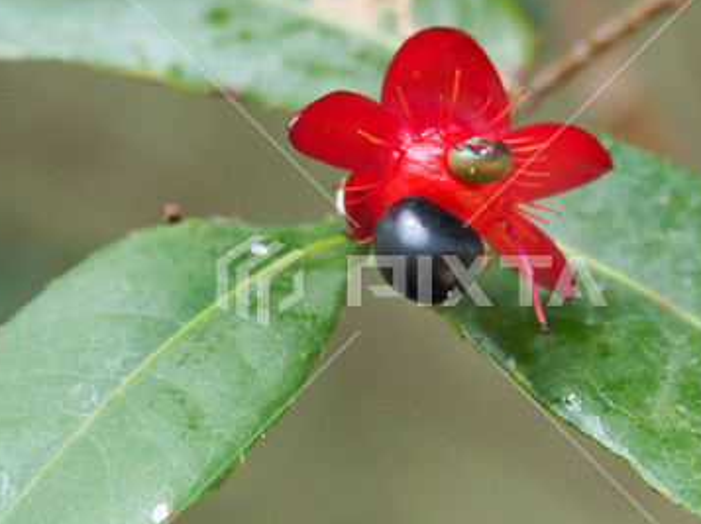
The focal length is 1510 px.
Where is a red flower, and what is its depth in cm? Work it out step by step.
Pixel: (431, 138)
Opposite edges: (321, 99), (580, 185)
Size in the image = √((580 - 321)² + (185 - 99)²) = 273 px
Physical size ≈ 2.1 cm
Distance from the camera = focal length × physical size / size in the image = 1510 × 2.1 / 273 = 11.6 cm
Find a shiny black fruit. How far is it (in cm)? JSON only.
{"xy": [425, 250], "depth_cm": 10.7}
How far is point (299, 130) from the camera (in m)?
0.112
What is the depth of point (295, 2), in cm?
15.5
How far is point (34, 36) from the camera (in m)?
0.144
